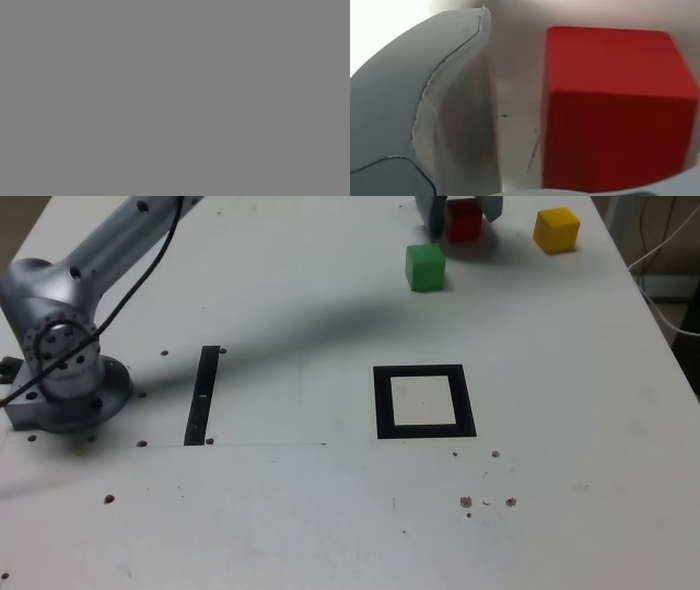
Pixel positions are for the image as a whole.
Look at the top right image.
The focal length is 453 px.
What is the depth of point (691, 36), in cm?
15.0
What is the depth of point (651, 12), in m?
0.148
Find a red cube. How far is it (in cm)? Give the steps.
Pixel: (618, 106)
Edges: (544, 107), (696, 113)
Apparent size = √((696 − 544)² + (113 − 107)²) = 152 px
Physical size ≈ 3.8 cm
Distance = focal length × physical size ÷ apparent size = 453 × 3.8 ÷ 152 = 11.3 cm
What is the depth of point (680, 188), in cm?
6.1
